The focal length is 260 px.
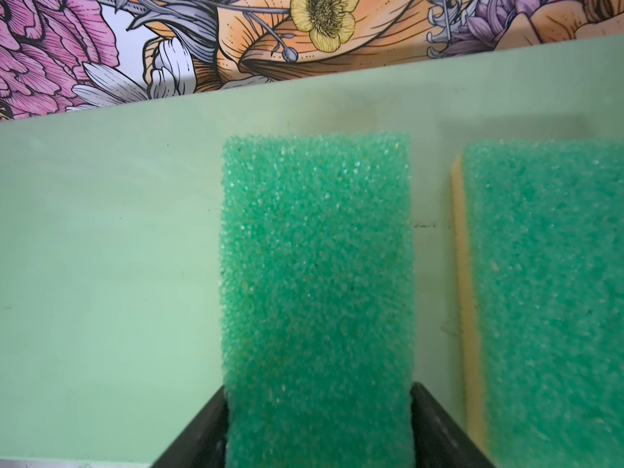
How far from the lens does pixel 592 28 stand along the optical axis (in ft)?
0.751

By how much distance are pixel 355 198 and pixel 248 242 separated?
0.036 m

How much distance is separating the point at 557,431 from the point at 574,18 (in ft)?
1.025

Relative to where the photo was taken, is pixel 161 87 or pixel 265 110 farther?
pixel 161 87

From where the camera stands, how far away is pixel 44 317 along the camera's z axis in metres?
0.146

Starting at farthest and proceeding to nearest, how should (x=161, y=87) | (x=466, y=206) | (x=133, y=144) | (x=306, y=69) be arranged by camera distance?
(x=161, y=87), (x=306, y=69), (x=133, y=144), (x=466, y=206)

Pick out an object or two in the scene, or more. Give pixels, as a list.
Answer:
- teal-topped sponge (318, 263)

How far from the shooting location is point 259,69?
11.50 inches

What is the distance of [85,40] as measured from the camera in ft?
0.917

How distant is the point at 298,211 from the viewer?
8.4 centimetres

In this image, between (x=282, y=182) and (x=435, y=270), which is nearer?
(x=282, y=182)

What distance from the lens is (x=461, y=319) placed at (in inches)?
4.21

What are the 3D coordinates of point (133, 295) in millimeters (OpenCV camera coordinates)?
(-94, 31, 141)

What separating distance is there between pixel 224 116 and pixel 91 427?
16.8 centimetres

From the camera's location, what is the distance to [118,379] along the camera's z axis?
5.00 inches

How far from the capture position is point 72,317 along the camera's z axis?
5.63 inches

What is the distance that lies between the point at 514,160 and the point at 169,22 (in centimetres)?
30.3

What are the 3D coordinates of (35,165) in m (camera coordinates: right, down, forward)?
(-0.186, -0.043, 0.186)
